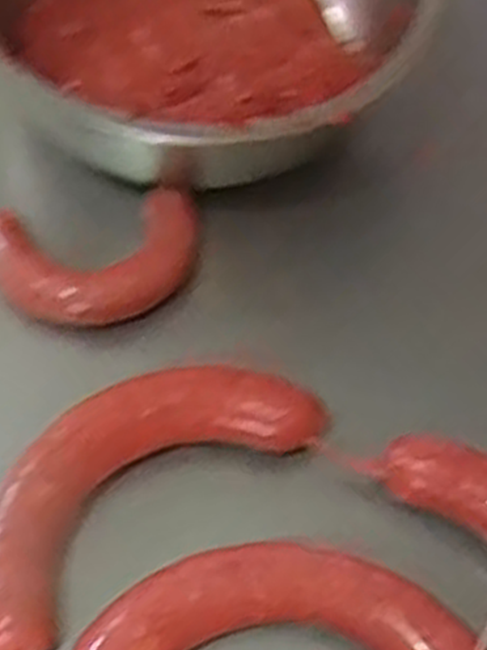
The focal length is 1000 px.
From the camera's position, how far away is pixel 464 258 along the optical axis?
0.75 metres

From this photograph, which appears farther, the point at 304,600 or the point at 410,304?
the point at 410,304

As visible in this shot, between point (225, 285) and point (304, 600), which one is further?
point (225, 285)

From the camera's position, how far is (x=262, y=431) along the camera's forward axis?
59.2 centimetres

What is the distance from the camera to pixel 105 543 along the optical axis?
555 millimetres

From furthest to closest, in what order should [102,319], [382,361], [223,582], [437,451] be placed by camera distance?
[382,361] → [102,319] → [437,451] → [223,582]

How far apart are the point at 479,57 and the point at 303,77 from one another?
16.8 centimetres

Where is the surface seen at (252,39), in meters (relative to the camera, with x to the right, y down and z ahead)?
(0.006, -0.202, 0.733)

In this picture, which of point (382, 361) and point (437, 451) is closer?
point (437, 451)

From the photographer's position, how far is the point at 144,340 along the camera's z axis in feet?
2.21

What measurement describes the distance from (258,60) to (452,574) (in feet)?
1.24

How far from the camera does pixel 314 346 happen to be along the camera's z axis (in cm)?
71.6

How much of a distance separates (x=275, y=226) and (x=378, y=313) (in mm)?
98

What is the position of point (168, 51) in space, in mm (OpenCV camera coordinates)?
(-53, -190, 714)

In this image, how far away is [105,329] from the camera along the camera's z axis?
0.66 meters

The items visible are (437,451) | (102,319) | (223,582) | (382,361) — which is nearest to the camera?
(223,582)

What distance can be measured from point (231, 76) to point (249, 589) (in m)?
0.36

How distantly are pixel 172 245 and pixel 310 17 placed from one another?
22.3 centimetres

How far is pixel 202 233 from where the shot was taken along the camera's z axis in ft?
2.33

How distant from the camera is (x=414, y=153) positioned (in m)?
0.77

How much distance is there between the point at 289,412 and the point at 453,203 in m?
0.25

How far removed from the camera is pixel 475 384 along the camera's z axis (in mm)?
725

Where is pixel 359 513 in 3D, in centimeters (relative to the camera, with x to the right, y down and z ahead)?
(6.9, 11.2, 59.4)
